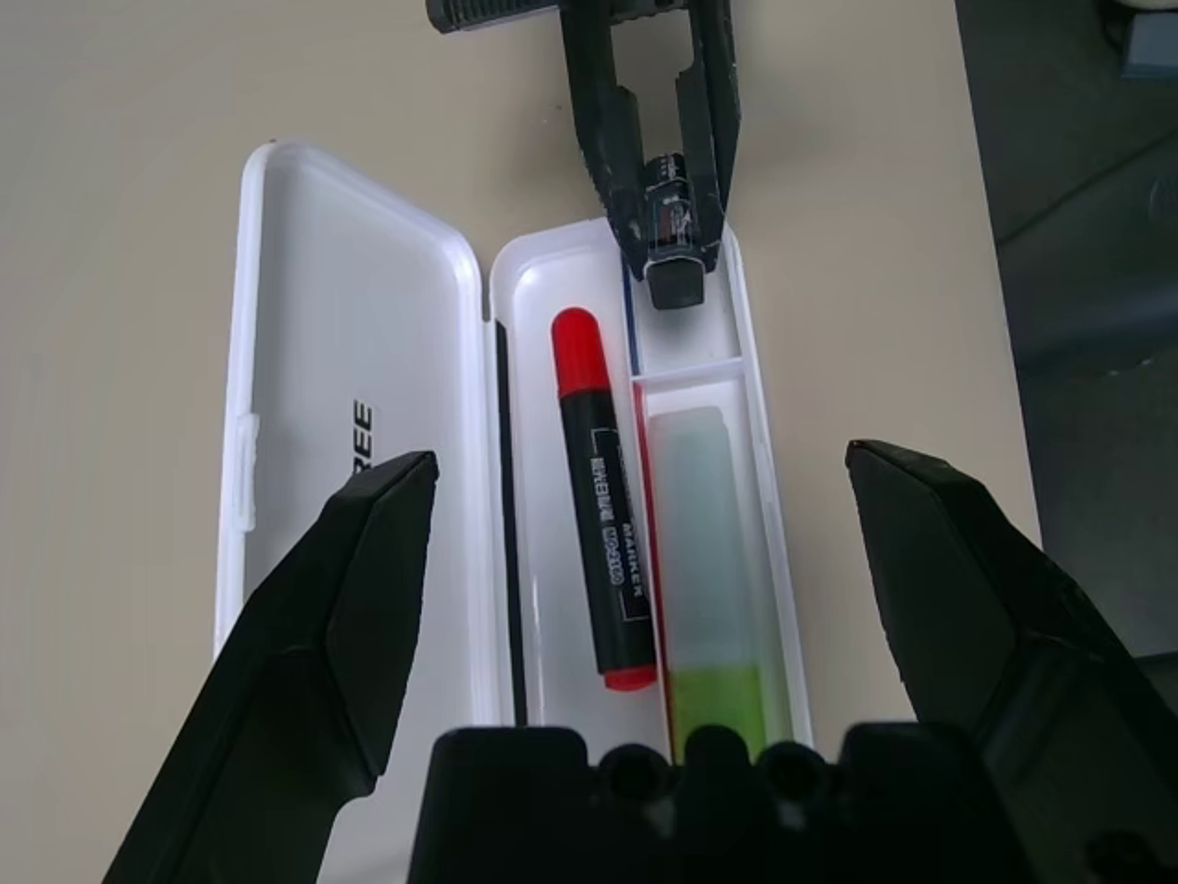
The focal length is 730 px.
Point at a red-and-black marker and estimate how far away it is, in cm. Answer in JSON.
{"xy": [619, 603], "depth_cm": 21.4}
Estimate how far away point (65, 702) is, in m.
0.277
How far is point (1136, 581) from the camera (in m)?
0.849
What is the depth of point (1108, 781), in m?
0.067
